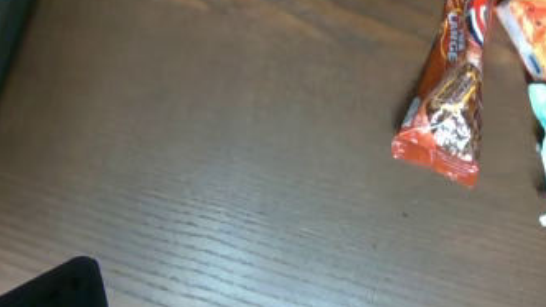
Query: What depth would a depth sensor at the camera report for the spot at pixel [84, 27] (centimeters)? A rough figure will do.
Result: 33 centimeters.
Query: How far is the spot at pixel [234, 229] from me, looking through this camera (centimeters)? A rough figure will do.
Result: About 33 centimeters from the camera.
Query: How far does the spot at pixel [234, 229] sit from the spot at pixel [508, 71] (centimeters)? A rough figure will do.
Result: I'd say 19 centimeters.
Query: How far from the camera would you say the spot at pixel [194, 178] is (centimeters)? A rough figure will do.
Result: 33 centimeters, roughly.
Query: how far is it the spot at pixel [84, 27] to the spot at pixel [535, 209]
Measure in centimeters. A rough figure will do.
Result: Looks like 29 centimeters.
